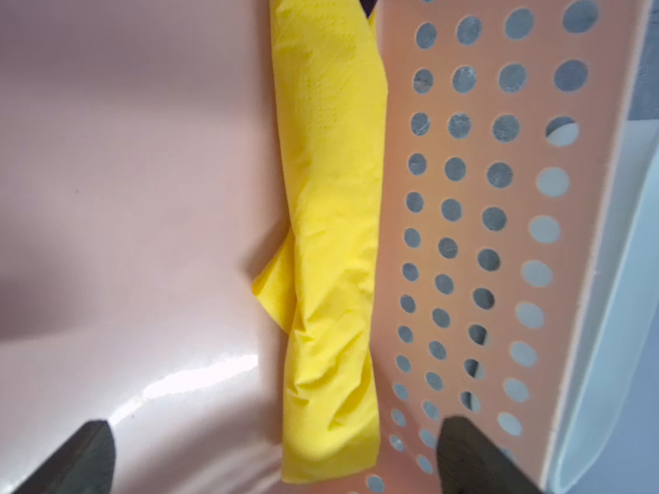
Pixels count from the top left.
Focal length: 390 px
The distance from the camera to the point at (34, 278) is 90 millimetres.
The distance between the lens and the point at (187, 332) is 128 millimetres.
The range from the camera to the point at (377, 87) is 127 millimetres.
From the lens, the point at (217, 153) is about 118 millimetres away.
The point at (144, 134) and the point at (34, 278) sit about 45 millimetres from each other.
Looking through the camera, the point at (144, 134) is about 100 millimetres away.
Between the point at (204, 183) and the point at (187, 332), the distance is 47 millimetres.
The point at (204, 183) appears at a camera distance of 118 millimetres.
